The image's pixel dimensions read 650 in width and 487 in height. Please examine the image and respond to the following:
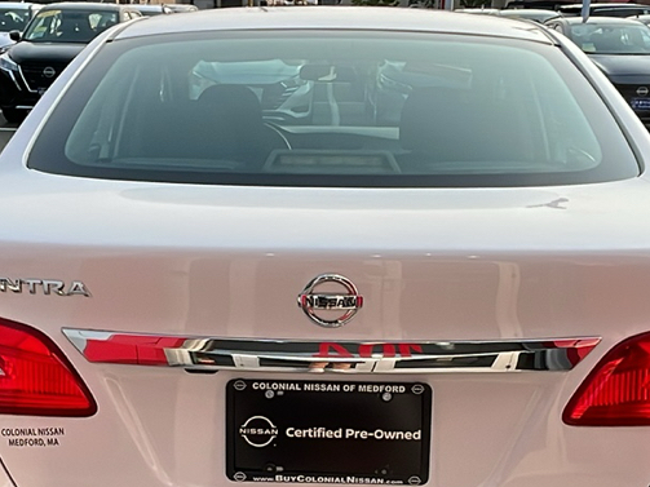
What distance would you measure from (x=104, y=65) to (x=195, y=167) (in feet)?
2.44

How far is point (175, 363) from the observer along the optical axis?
5.78 ft

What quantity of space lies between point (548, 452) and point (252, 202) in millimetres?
682

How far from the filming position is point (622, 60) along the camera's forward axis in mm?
15924

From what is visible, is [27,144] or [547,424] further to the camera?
[27,144]

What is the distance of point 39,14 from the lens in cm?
1751

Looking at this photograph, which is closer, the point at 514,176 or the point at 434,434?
the point at 434,434

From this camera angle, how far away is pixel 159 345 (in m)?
1.76

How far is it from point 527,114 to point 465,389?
107 cm

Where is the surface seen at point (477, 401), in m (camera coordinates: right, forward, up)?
(0.25, 1.79, -0.26)

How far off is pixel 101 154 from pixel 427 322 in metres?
0.97

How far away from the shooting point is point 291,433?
1.79 meters

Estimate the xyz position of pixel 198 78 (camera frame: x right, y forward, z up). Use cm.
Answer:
(-32, 283, 41)

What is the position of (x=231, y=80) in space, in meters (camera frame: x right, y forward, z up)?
(-0.24, 2.85, 0.40)

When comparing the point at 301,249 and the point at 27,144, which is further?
the point at 27,144

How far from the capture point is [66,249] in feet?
5.90

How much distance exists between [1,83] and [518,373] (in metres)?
15.4

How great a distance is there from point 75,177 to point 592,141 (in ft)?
3.75

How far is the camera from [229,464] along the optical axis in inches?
70.7

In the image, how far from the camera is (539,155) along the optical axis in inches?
96.3

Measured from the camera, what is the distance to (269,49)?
2.91 metres
